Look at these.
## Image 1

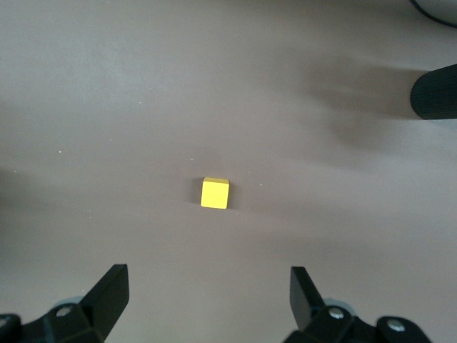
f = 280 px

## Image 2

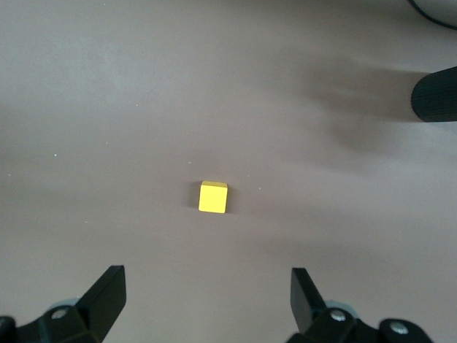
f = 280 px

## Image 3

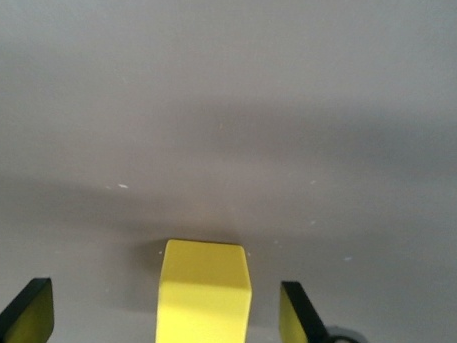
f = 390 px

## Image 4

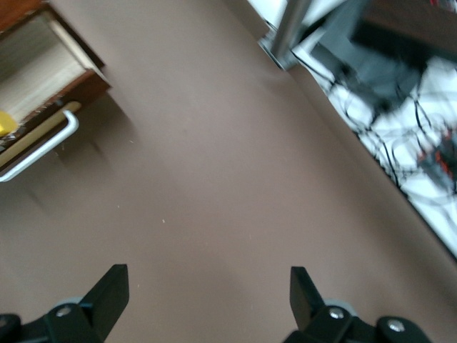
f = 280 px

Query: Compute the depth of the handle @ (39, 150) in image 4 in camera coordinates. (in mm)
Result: roughly 424 mm
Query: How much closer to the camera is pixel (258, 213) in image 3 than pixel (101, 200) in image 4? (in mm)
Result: 352 mm
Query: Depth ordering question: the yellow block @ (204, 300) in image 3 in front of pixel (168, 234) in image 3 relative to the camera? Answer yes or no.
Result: yes
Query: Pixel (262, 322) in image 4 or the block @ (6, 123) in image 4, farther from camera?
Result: pixel (262, 322) in image 4
